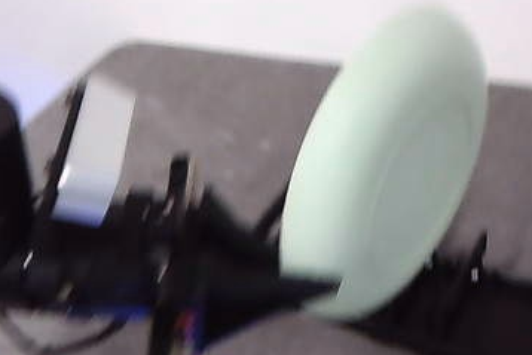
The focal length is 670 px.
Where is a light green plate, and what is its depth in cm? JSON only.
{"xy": [387, 156], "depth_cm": 38.5}
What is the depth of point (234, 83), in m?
1.020
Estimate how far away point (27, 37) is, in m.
1.309
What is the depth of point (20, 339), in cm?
76.7
